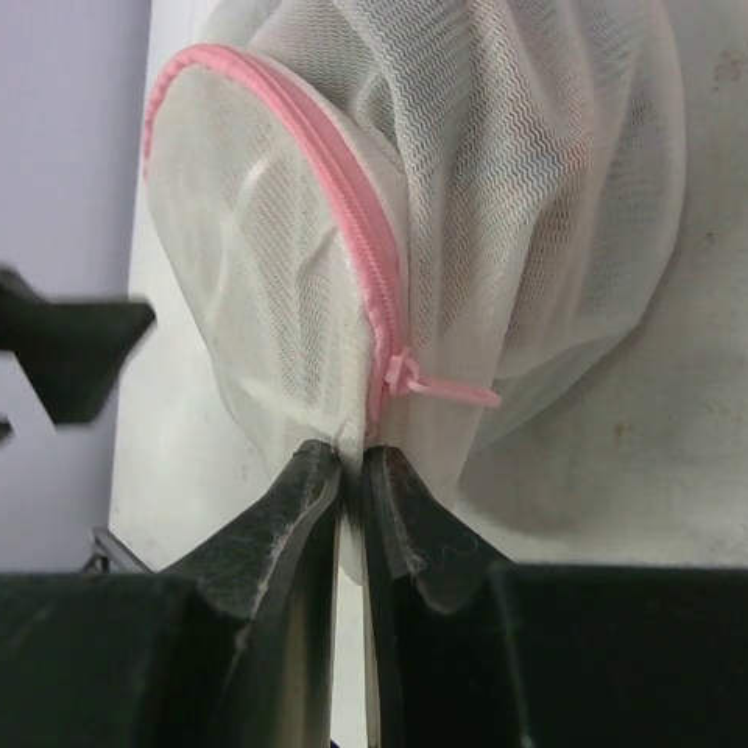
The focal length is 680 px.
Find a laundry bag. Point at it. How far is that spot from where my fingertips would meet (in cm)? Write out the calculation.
Where the fingertips would meet: pixel (350, 456), depth ≈ 14.9 cm
Laundry bag: pixel (416, 151), depth ≈ 12.8 cm
Ahead = object depth - fingertip depth = 12.8 - 14.9 = -2.1 cm
Right of the fingertips ≈ 1.3 cm
Down from the fingertips ≈ -6.0 cm
Total distance = sqrt(ahead^2 + right^2 + down^2) = sqrt((-2.1)^2 + 1.3^2 + (-6.0)^2) = 6.5 cm
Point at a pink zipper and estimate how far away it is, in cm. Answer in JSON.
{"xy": [329, 155], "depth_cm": 13.2}
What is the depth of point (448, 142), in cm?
12.9
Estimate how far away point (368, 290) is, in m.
0.128
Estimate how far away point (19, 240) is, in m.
0.722
